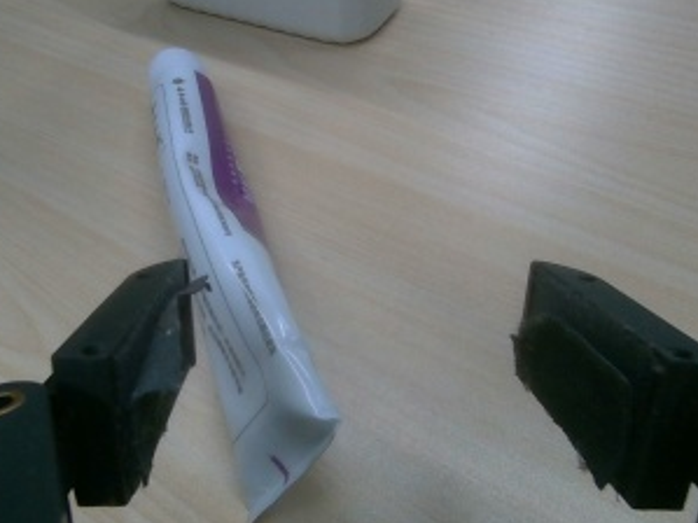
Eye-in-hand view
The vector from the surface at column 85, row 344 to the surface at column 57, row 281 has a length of 13 centimetres.
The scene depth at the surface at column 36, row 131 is 23 centimetres.
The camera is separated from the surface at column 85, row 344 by 7 centimetres.
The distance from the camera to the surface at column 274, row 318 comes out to 12 centimetres.
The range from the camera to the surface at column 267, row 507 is 12 centimetres.
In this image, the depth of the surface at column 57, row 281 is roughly 18 centimetres.
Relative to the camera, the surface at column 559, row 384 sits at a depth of 9 centimetres.
